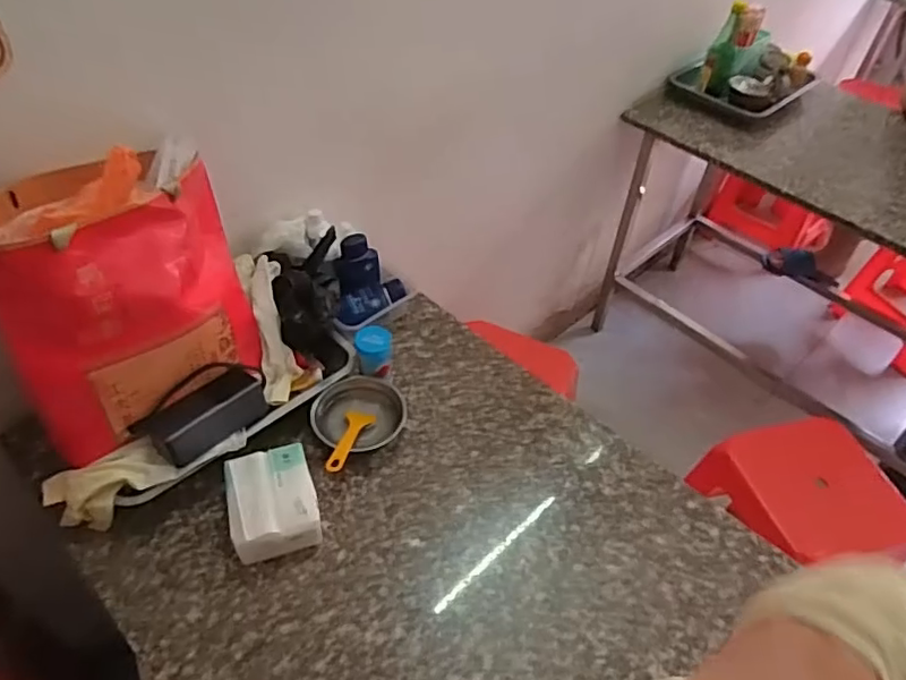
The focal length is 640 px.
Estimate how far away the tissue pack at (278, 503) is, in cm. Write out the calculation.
Edge pixels: (257, 451), (283, 555)
Real size ≈ 12.4 cm
Apparent size = sqrt((283 - 257)^2 + (555 - 451)^2) = 107 px
Distance = focal length * real size / apparent size = 640 * 12.4 / 107 = 74.2 cm
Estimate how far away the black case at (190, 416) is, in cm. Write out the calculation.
Edge pixels: (155, 447), (261, 380)
Real size ≈ 15.0 cm
Apparent size = sqrt((261 - 155)^2 + (447 - 380)^2) = 125 px
Distance = focal length * real size / apparent size = 640 * 15.0 / 125 = 76.8 cm
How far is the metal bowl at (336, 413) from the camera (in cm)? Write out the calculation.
Edge pixels: (309, 414), (406, 414)
Real size ≈ 13.0 cm
Apparent size = 406 - 309 = 97 px
Distance = focal length * real size / apparent size = 640 * 13.0 / 97 = 85.8 cm
